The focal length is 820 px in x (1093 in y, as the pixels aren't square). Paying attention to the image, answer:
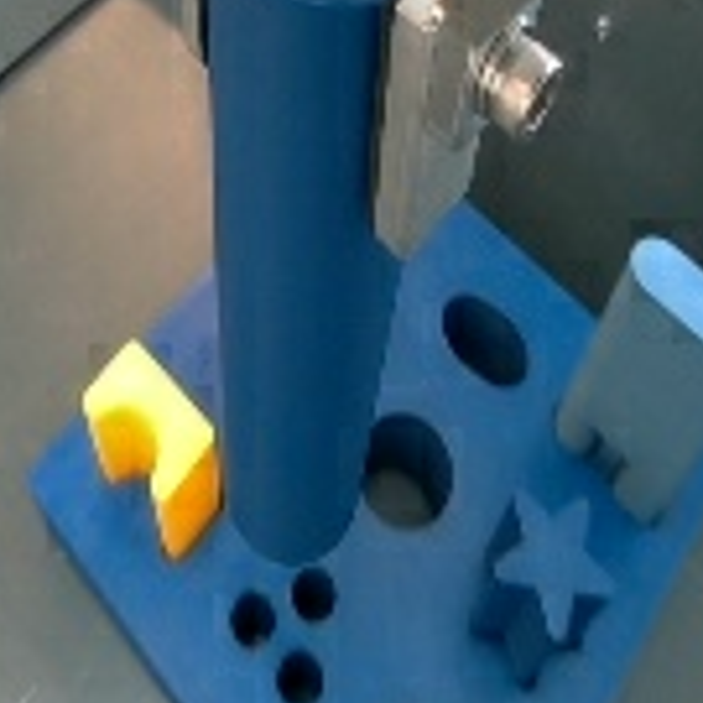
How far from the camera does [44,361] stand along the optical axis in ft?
1.410

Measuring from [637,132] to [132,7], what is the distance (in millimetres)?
328

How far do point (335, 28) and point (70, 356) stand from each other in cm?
35.5

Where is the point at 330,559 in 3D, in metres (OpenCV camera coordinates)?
(-0.009, 0.066, 0.353)

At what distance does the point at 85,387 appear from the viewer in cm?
42.6

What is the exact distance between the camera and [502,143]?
45.8cm

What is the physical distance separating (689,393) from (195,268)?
265mm

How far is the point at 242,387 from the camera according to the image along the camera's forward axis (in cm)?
18.1

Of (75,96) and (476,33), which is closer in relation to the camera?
(476,33)

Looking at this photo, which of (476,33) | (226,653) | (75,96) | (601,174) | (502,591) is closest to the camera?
(476,33)

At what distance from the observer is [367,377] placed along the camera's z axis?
0.596 ft

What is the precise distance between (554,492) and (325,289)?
0.812 feet

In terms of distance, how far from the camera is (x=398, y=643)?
34.4 centimetres

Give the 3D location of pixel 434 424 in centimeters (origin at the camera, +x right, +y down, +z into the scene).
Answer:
(3.7, 2.4, 38.1)

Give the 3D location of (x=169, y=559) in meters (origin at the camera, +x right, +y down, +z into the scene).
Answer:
(-0.078, 0.066, 0.347)

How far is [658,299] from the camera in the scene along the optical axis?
294 millimetres

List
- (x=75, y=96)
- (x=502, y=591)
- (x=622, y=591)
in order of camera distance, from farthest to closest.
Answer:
1. (x=75, y=96)
2. (x=622, y=591)
3. (x=502, y=591)

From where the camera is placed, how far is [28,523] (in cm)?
39.7

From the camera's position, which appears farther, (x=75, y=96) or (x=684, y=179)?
(x=75, y=96)

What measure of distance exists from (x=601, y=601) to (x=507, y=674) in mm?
53

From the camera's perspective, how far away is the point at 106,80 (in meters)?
0.505

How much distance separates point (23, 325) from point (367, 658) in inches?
9.23
